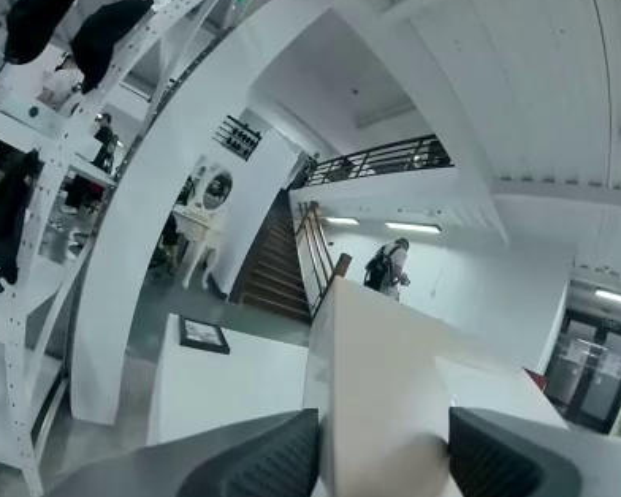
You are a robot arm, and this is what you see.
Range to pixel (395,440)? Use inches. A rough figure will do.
3 inches from the camera.

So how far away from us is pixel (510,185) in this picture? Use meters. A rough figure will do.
Roughly 2.04 meters.

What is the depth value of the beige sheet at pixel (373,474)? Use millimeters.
Its depth is about 60 millimeters.

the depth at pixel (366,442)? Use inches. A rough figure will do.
3 inches or so.

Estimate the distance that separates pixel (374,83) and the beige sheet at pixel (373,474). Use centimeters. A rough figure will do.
Estimated: 667 centimeters.

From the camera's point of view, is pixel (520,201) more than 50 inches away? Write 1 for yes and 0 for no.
1

